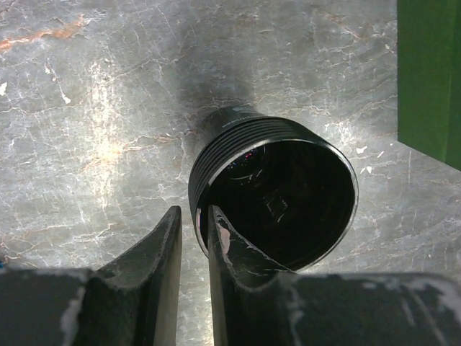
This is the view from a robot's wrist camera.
Relative to the hand, does the open black takeout cup at (273, 184) fall on the left or right? -> right
